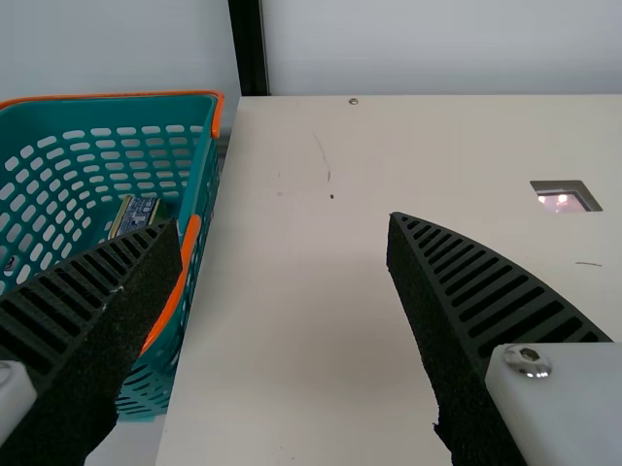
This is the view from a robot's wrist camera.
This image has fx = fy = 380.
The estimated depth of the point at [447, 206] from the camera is 41.2 cm.
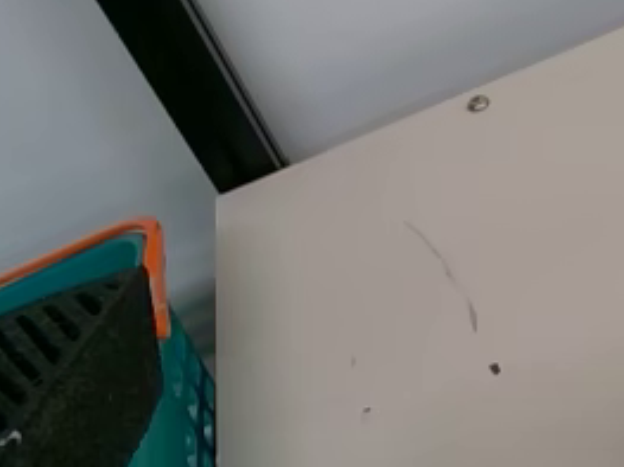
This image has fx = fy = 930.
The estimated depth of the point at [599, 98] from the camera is 48.5 cm.
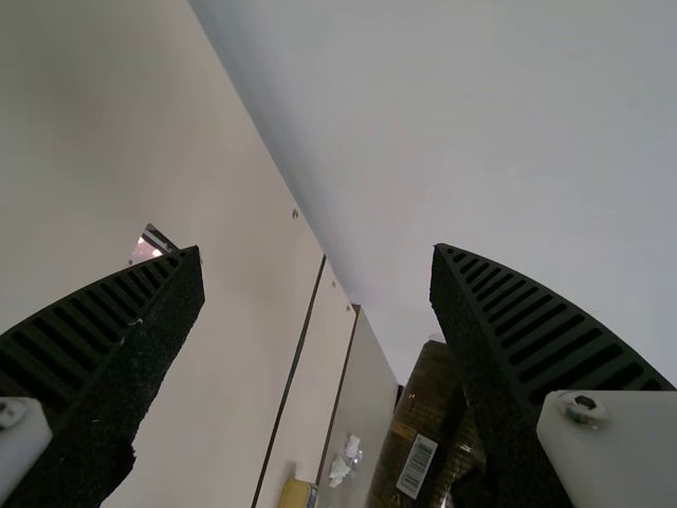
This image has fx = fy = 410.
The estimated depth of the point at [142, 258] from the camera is 38.1 cm.
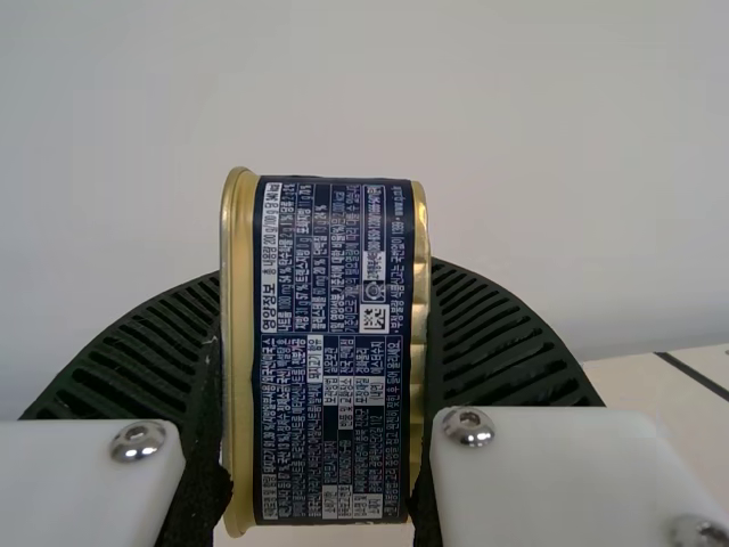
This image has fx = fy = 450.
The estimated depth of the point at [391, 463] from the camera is 10.2 cm.
